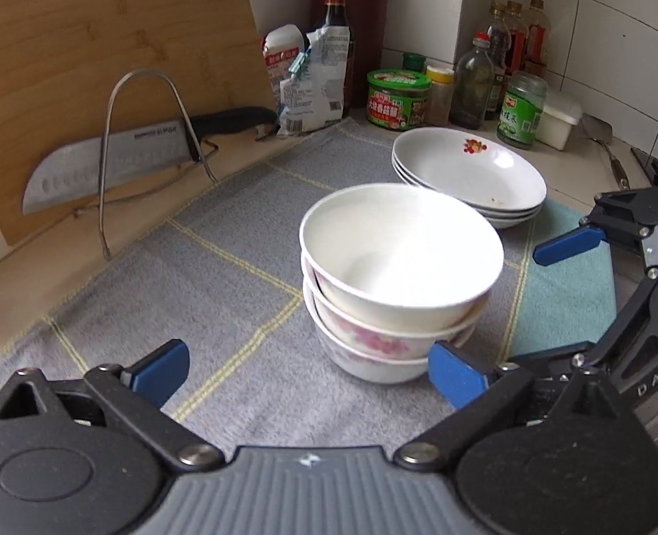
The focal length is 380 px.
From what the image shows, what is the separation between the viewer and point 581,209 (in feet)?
1.437

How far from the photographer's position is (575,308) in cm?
29.7

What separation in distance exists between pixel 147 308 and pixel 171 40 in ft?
0.874

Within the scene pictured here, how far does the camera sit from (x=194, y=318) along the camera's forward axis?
0.861 ft

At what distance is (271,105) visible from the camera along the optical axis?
1.456 ft

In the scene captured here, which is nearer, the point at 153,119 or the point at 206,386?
the point at 206,386

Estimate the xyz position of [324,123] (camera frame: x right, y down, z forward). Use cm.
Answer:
(-0.5, -20.7, 51.8)

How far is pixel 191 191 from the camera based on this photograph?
1.267 feet

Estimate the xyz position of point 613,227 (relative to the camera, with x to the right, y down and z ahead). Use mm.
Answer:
(181, -23, 189)

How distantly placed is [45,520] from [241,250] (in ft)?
0.974

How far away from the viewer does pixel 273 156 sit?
463mm

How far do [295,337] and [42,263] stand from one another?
0.851ft

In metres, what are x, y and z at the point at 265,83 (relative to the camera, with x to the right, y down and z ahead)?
(-0.078, -0.228, 0.427)

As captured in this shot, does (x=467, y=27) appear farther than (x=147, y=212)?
Yes

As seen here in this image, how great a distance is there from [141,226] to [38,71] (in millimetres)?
183

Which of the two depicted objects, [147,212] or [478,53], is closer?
[147,212]

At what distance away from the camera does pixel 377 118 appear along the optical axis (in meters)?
0.554

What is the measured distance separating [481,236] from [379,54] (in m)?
0.517

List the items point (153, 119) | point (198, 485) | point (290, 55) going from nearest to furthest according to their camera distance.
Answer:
1. point (198, 485)
2. point (153, 119)
3. point (290, 55)

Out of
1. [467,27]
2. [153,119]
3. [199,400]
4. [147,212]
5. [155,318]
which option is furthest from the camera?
[467,27]

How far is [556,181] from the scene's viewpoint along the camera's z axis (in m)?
0.494

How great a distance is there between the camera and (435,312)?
0.547 ft

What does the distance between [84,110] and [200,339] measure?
21.9cm
